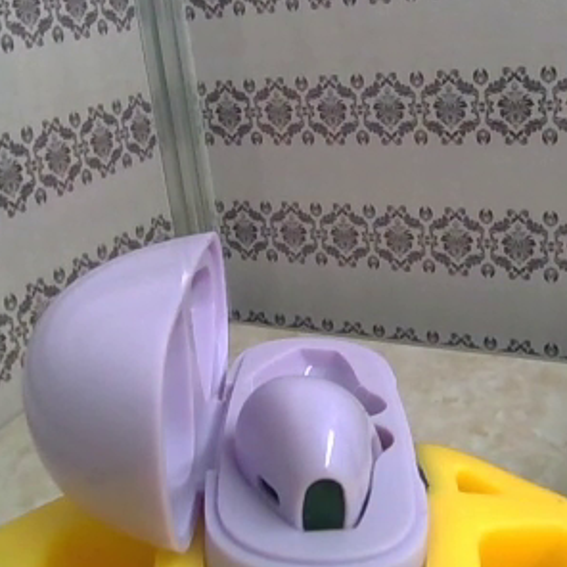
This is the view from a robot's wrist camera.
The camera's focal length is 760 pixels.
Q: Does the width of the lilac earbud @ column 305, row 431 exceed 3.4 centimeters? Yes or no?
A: No.
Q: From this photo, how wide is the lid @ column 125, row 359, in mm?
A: 22 millimeters.
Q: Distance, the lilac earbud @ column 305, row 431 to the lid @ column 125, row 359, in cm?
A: 1.9 centimeters.
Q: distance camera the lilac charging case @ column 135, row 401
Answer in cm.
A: 7.2 centimeters.
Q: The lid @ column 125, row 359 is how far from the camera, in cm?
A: 7.4 centimeters.
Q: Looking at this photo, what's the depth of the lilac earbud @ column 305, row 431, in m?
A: 0.076 meters.
